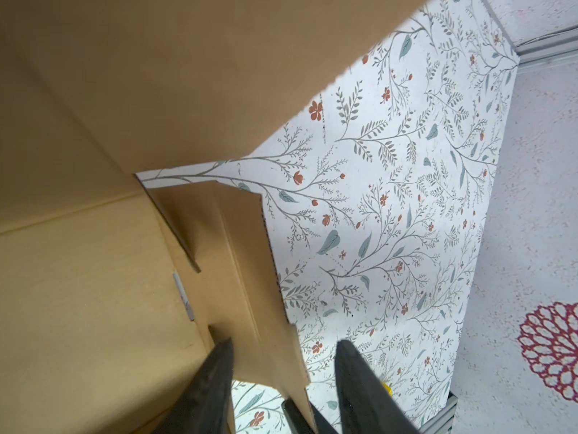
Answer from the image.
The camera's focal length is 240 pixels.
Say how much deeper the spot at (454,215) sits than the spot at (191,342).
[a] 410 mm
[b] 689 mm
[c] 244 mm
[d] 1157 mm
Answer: c
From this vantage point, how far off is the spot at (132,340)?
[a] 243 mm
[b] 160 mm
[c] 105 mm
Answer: b
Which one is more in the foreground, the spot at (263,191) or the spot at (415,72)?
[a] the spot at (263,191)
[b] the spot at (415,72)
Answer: a
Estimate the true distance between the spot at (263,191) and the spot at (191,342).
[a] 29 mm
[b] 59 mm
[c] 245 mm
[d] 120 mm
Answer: d
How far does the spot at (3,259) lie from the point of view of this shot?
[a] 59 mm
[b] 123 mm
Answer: b
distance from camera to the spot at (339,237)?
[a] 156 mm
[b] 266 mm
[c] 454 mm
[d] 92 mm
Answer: b
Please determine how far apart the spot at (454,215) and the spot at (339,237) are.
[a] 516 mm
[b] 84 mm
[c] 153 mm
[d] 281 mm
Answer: d
